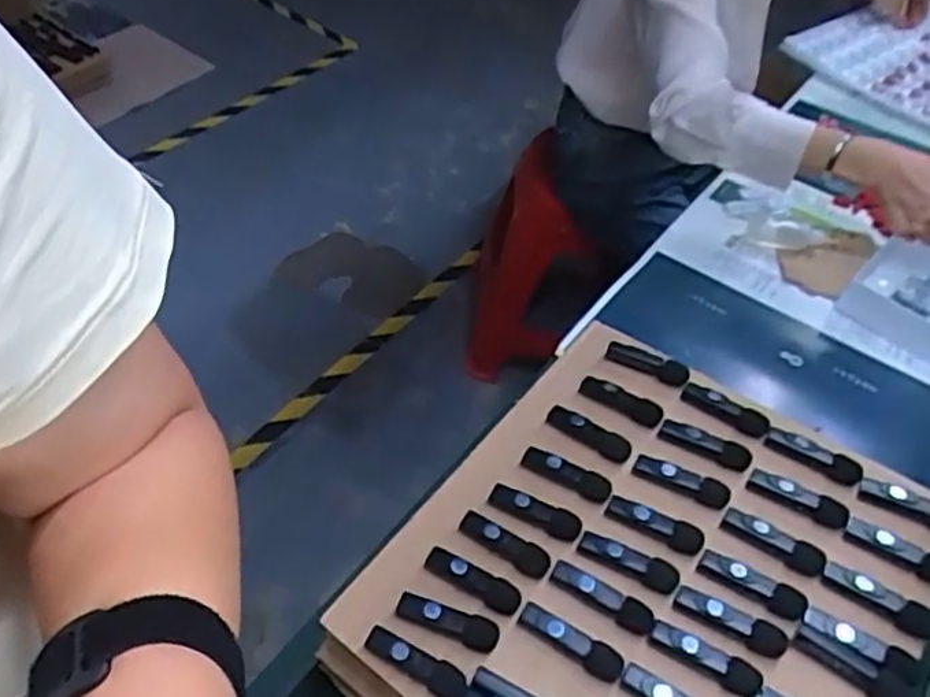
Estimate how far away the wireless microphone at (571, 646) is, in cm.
48.7
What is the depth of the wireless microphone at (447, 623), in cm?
49.8
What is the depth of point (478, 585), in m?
0.511
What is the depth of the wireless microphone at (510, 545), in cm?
53.8
